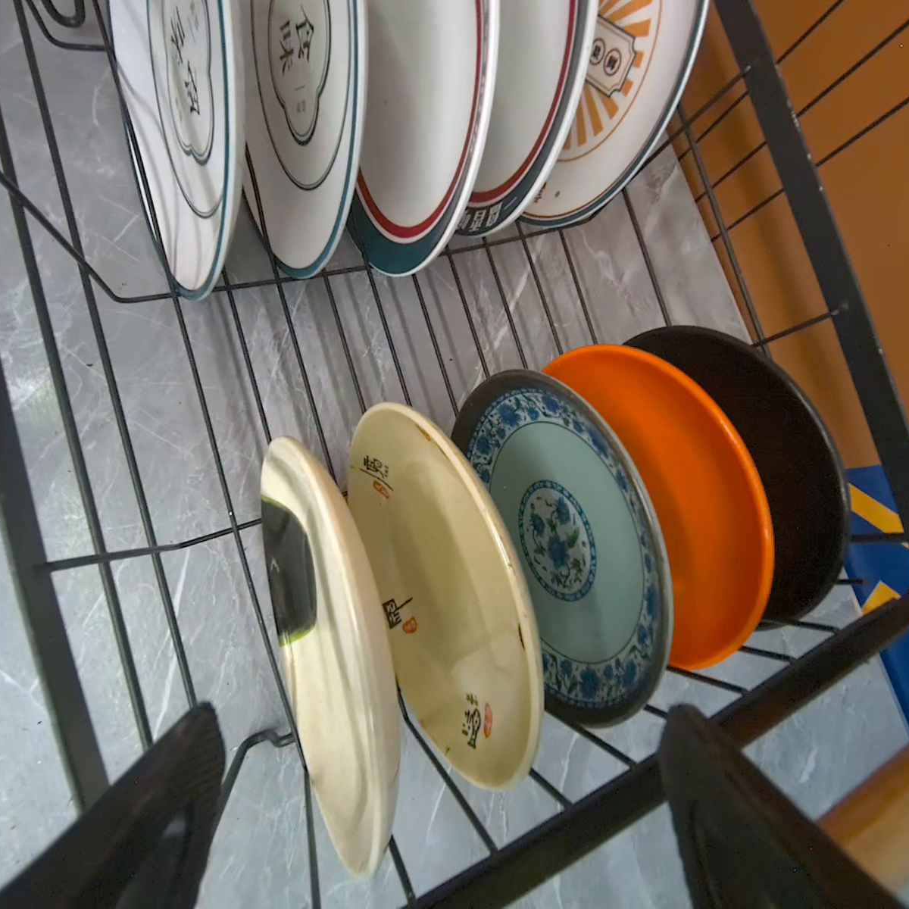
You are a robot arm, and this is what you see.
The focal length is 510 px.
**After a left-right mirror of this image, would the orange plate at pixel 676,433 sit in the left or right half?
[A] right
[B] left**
[B]

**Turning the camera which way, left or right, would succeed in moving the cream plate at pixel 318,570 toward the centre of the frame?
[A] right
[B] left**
[B]

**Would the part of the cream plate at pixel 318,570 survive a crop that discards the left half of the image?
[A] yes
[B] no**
[B]

